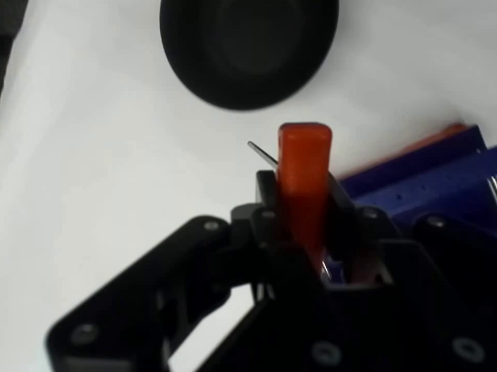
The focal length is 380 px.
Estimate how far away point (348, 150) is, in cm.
41.8
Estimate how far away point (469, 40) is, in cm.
38.5
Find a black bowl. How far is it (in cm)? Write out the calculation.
Position in the image: (246, 47)
Edge pixels: (166, 54), (325, 54)
Size in pixels = 325 - 166 = 159 px
Real size ≈ 16.2 cm
Depth = focal length × real size / size in pixels = 380 × 16.2 / 159 = 38.7 cm
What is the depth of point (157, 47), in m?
0.454
